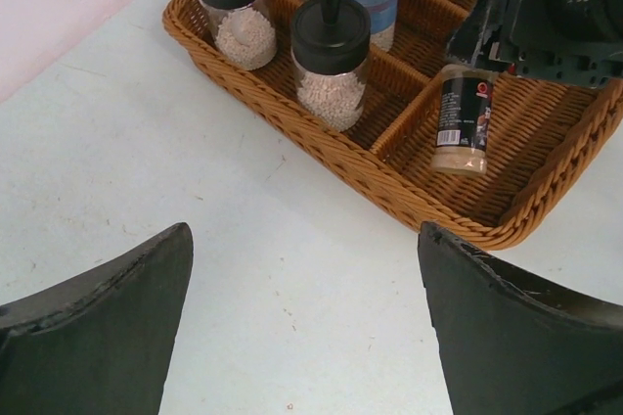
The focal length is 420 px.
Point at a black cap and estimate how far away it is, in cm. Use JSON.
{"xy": [332, 19], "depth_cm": 30.7}
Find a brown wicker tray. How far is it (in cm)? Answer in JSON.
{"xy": [556, 120], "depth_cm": 38.5}
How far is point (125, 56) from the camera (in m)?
0.486
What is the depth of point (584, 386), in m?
0.061
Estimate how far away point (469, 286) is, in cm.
10.1
